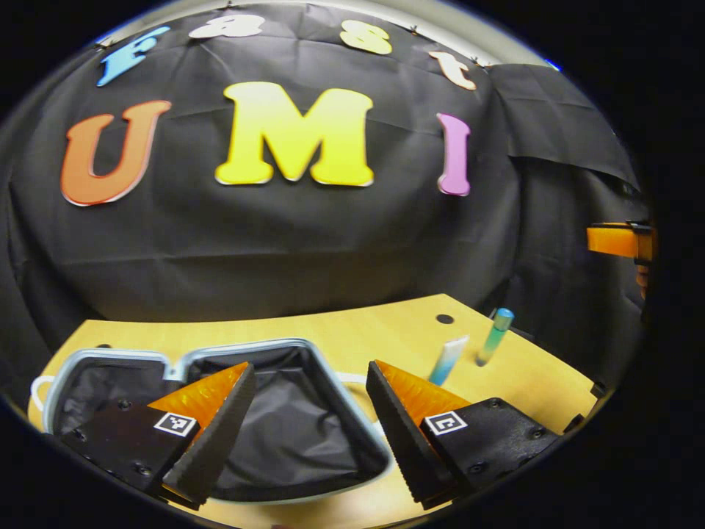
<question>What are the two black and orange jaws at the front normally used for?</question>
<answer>Gripping and picking up objects.</answer>
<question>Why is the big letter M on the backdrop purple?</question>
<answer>It isn't purple; the M is yellow.</answer>
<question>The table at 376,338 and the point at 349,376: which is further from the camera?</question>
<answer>I think the table at 376,338.</answer>
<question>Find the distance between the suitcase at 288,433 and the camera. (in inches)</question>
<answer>That's 8 inches.</answer>
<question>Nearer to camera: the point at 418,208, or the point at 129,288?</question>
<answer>Pretty sure it's the point at 129,288.</answer>
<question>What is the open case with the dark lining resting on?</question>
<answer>A light wooden table.</answer>
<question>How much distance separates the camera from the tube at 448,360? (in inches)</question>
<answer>It's roughly 11 inches from the lens.</answer>
